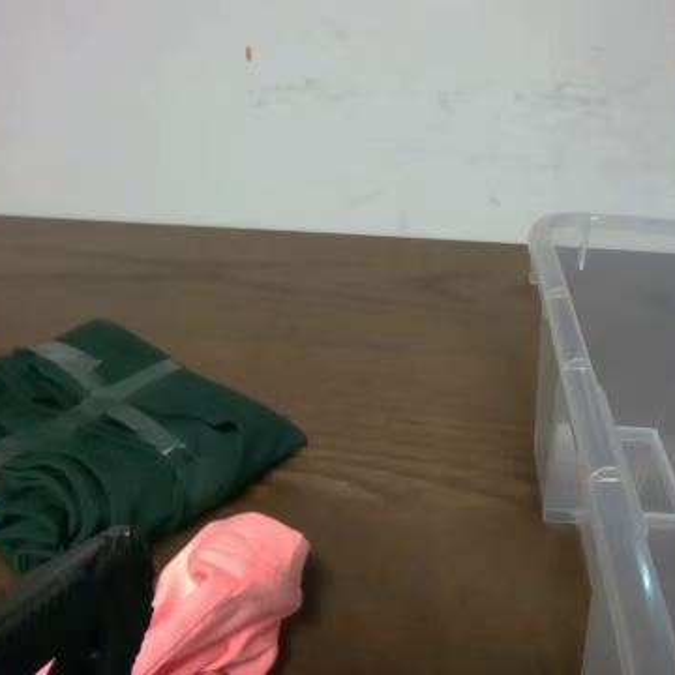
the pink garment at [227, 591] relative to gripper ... 0.065 meters left, 0.089 meters down, 0.071 meters forward
